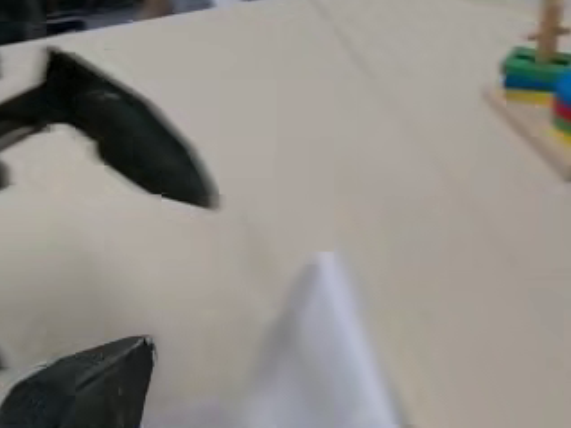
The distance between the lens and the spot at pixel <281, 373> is 269 millimeters.
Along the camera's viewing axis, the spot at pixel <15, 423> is 70 millimeters out.
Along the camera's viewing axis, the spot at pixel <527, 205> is 432 millimeters out.
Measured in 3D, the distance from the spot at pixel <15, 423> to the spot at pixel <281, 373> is 205 millimeters.
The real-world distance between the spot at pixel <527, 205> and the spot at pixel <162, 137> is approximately 276 millimeters.
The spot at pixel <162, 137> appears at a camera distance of 230 millimeters.
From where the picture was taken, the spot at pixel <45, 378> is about 78 millimeters away.
